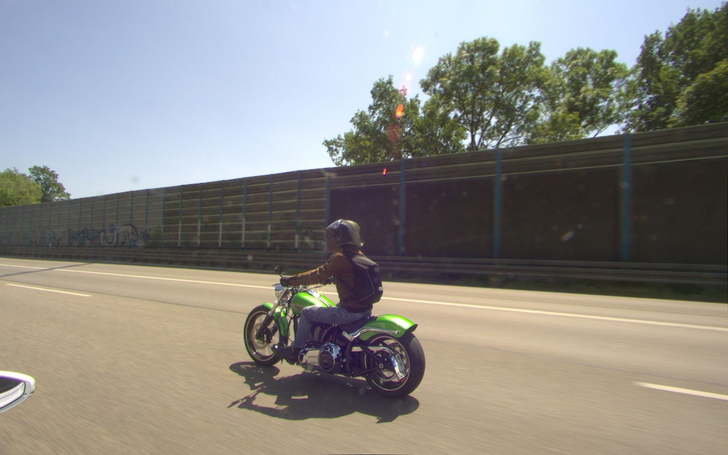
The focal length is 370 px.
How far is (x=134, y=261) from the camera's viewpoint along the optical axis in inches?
959

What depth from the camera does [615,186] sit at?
482 inches

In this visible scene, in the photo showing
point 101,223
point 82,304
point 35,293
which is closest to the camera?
point 82,304

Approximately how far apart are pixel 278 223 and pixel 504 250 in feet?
37.9

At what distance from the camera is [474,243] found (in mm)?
14472

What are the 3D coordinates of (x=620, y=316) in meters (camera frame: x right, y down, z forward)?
(5.17, 1.59, 7.51)

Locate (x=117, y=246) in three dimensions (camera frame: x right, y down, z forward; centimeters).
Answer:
(-1882, 90, 2841)

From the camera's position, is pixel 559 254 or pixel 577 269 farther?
pixel 559 254

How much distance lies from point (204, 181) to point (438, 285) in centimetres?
1714

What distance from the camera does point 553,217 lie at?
1306 centimetres

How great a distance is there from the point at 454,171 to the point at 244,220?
12350 mm

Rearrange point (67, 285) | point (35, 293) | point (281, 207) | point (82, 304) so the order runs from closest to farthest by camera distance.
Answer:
point (82, 304)
point (35, 293)
point (67, 285)
point (281, 207)

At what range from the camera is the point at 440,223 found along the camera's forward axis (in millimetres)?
15205

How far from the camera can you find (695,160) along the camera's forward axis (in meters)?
11.3

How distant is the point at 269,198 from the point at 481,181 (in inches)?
452

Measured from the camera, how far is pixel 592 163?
12.6 m

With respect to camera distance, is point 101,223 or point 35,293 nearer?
point 35,293

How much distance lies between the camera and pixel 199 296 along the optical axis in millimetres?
9863

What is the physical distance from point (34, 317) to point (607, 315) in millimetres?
11272

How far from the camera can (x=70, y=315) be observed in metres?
7.32

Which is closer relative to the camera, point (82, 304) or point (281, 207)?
point (82, 304)

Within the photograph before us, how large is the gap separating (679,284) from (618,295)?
1.72 metres

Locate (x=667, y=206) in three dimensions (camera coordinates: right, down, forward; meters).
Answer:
(9.36, -0.84, 11.48)
